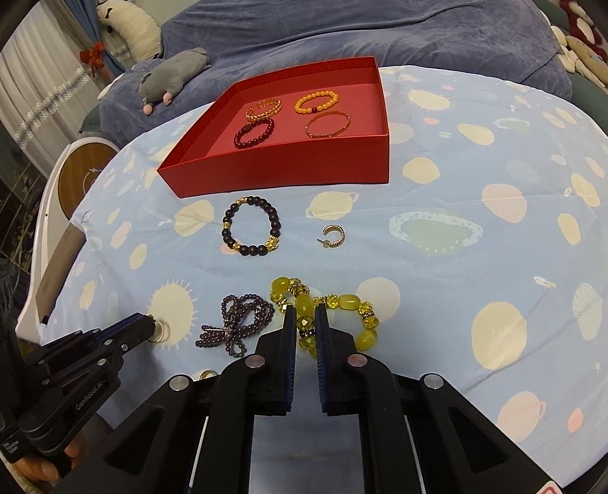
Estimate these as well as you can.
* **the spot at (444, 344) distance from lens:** 120 millimetres.
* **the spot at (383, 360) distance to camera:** 127 millimetres.
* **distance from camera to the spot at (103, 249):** 274 millimetres.
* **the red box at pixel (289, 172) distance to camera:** 205 millimetres.
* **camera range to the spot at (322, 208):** 199 millimetres.
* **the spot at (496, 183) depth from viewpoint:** 165 millimetres.
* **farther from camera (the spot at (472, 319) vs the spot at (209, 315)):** The spot at (209, 315).
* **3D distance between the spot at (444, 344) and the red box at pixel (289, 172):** 176 millimetres.
